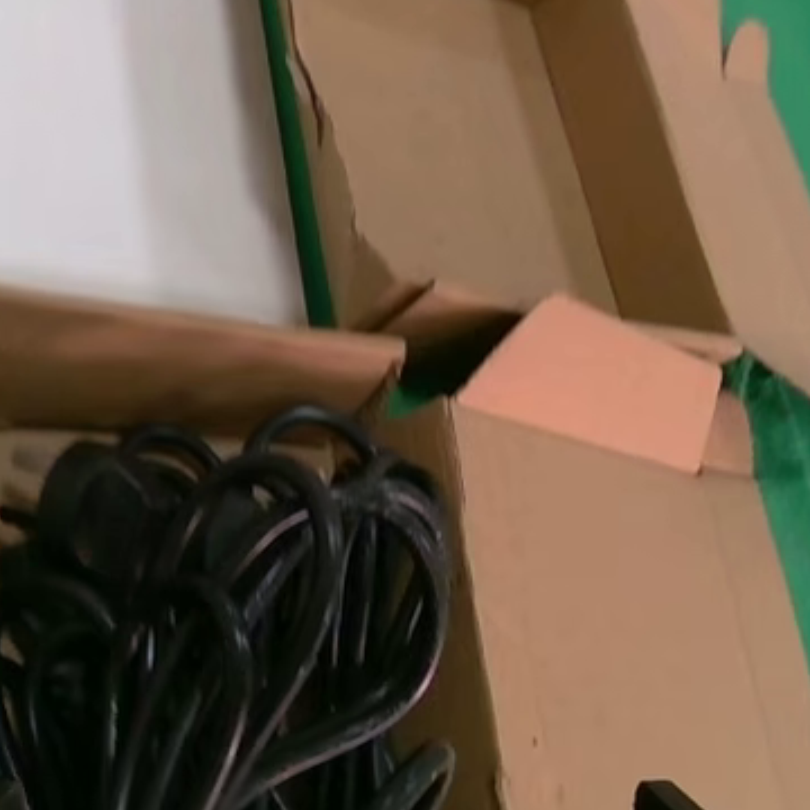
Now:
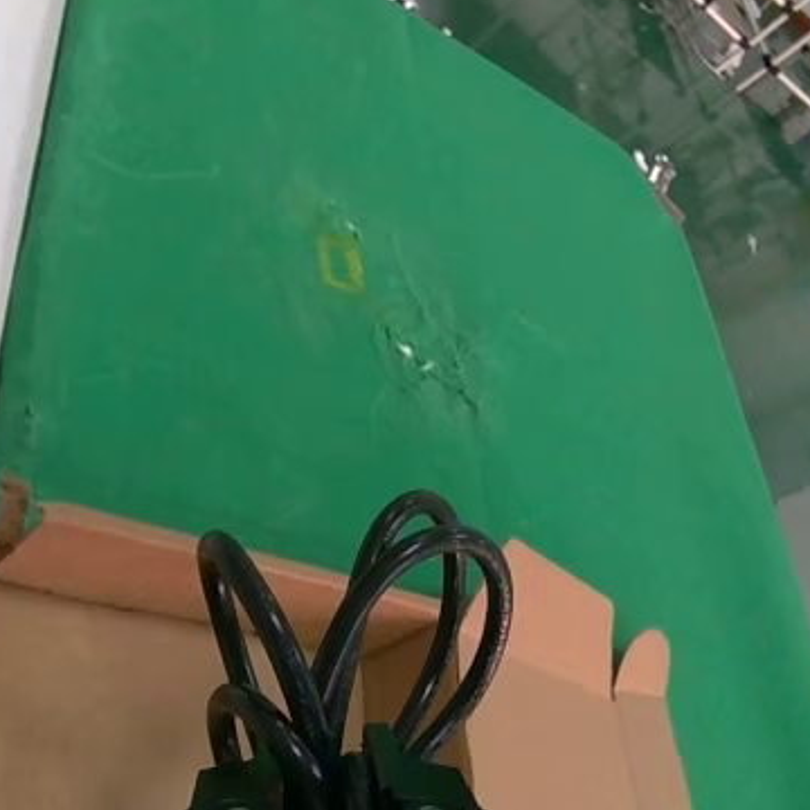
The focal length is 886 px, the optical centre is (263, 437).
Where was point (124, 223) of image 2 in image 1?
out of view
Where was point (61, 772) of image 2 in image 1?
[351, 26]
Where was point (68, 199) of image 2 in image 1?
out of view
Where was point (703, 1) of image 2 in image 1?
out of view
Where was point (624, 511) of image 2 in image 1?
out of view
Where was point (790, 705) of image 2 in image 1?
out of view
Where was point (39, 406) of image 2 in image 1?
out of view
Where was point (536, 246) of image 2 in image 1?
out of view
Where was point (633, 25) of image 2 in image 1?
out of view
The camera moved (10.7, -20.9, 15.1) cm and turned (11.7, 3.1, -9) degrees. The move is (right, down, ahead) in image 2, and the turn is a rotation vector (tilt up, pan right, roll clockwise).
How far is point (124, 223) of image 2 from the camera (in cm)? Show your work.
In image 1: out of view, so can't triangulate
Estimated depth ≈ 41.5 cm
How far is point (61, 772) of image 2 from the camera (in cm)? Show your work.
In image 1: (351, 26)
Lens distortion: small
Without the rotation = (351, 26) rotated by (-11.7, -3.1, 9) degrees = (344, 244)
Disparity in y = 244 - 772 = -528 px
Pixels from centre = 244 - 437 = -193 px
Depth = (focal length * move down - pixels from centre * move ahead) / disparity = (886 * (-20.9) - (-193) * 15.1) / (-528) = (-18517.4 - (-2914.3)) / (-528) = -15603.1 / (-528) = 29.6 cm
